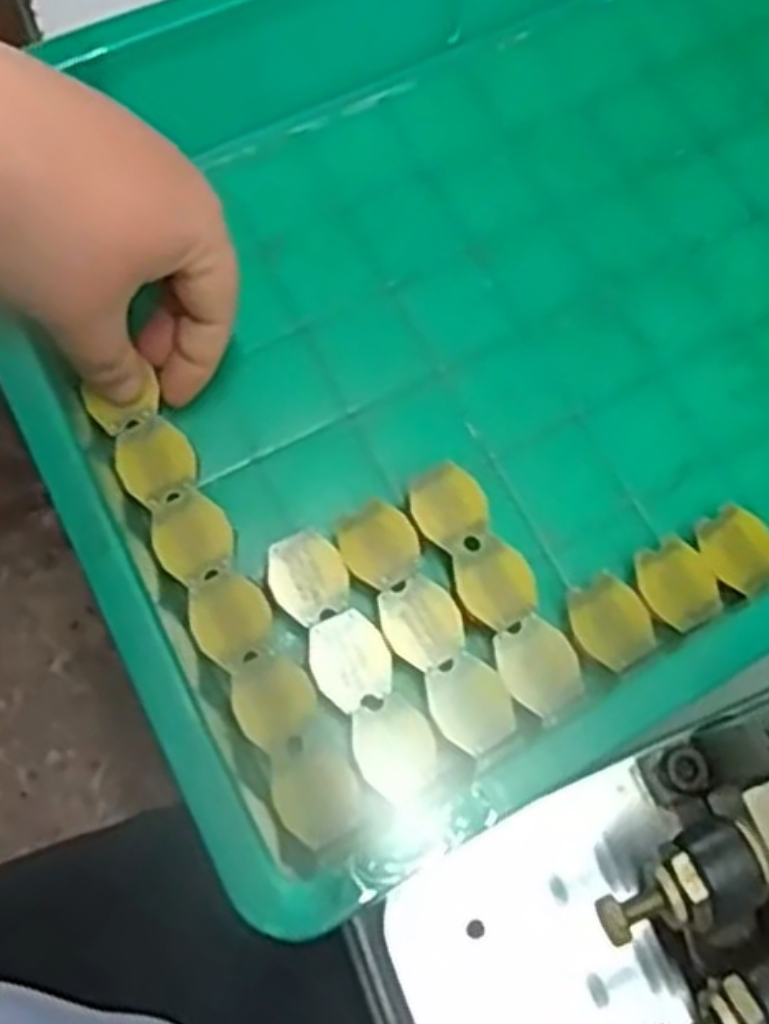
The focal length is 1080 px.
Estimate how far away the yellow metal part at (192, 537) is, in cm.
36.9
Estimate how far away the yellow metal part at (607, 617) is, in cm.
36.9
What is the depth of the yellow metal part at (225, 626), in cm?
36.0
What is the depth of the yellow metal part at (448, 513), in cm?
37.9
